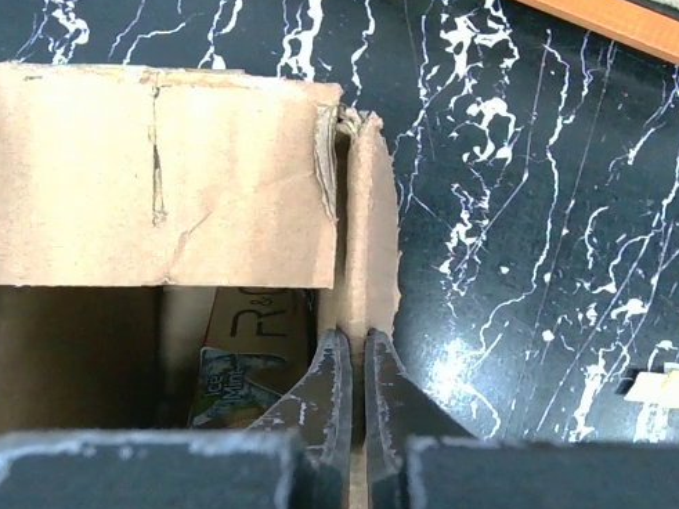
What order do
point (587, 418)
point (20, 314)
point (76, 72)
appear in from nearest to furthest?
1. point (76, 72)
2. point (20, 314)
3. point (587, 418)

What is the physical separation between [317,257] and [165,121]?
48 millimetres

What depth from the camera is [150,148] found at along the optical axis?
132 millimetres

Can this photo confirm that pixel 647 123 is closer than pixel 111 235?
No

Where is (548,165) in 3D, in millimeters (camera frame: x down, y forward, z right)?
(-56, 337, 132)

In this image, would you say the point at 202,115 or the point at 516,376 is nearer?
the point at 202,115

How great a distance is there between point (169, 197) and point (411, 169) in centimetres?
23.4

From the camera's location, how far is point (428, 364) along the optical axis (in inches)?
13.19

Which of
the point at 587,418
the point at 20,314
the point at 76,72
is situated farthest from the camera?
the point at 587,418

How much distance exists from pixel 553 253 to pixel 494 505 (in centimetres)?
32.5

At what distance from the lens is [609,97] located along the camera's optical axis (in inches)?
13.26

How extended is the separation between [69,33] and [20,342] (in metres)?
0.294

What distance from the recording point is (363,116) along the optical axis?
0.138 meters

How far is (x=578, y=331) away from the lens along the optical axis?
326mm

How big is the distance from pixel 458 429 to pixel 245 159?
0.083 metres

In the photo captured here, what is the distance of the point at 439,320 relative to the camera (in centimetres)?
33.7

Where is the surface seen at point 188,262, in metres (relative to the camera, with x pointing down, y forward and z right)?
(0.002, 0.134, -0.037)

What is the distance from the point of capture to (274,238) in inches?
5.32

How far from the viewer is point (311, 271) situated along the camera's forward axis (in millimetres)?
136

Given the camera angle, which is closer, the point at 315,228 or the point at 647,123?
the point at 315,228

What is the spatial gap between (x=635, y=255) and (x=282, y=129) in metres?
0.278

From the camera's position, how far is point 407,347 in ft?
1.107

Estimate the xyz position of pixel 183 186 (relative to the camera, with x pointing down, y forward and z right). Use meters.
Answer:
(-0.016, 0.133, -0.037)
